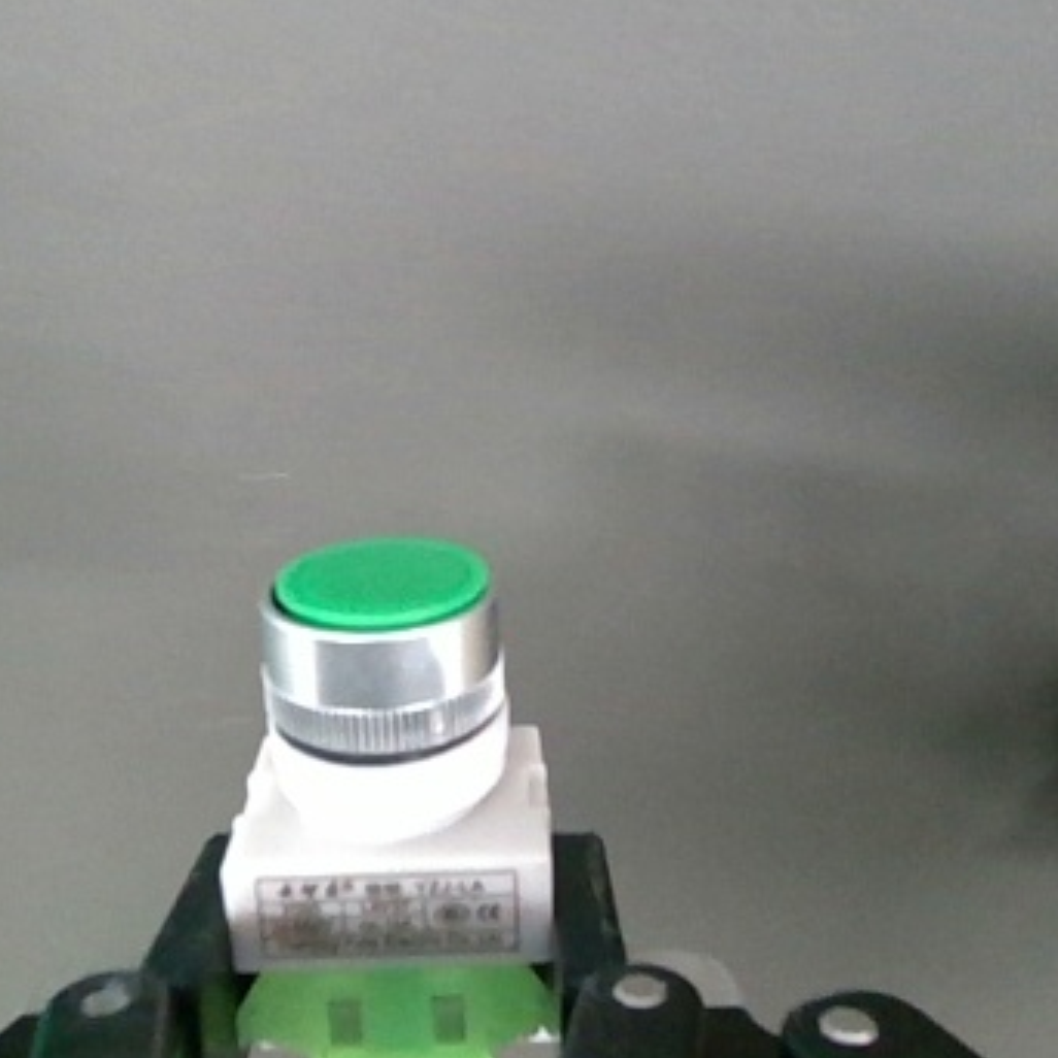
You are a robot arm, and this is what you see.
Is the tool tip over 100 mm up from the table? Yes.
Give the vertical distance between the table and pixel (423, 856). 195 mm.
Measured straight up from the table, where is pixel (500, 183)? 0 mm.
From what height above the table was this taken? 298 mm.
